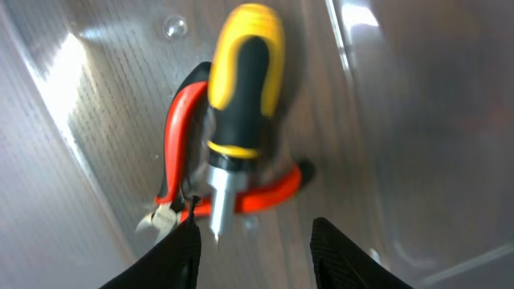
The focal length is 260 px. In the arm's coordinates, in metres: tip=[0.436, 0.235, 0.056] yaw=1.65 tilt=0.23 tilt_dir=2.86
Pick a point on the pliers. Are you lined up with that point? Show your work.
Pliers: pixel (265, 197)
Going straight down, the gripper lands at: (246, 185)
Offset right in the picture ≈ 0.010 m
Offset up in the picture ≈ -0.006 m
Picture right, in the arm's axes = (cos(yaw), sin(yaw)) = (cos(1.65), sin(1.65)) = (-0.079, 0.997)
Picture up, in the arm's axes = (-sin(yaw), cos(yaw)) = (-0.997, -0.079)
Move = offset right · picture right + offset up · picture up = 0.010 · (-0.079, 0.997) + (-0.006) · (-0.997, -0.079) = (0.005, 0.010) m
Goal = tip + move = (0.436, 0.235) + (0.005, 0.010) = (0.441, 0.245) m
Distance to move = √(0.005² + 0.010²) = 0.011 m
Lined up (within 0.02 m)? 0.011 < 0.02, so yes
